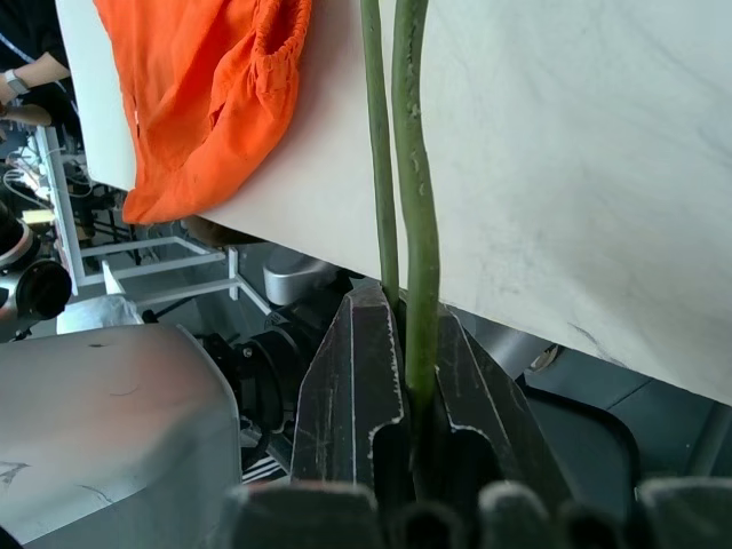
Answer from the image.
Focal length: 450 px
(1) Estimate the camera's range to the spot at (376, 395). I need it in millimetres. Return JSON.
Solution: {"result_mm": 60}
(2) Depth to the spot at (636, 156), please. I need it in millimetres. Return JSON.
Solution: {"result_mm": 111}
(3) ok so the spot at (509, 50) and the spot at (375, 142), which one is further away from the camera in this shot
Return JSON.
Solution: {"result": "spot at (509, 50)"}
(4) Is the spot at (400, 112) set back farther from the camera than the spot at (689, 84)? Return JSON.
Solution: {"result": false}
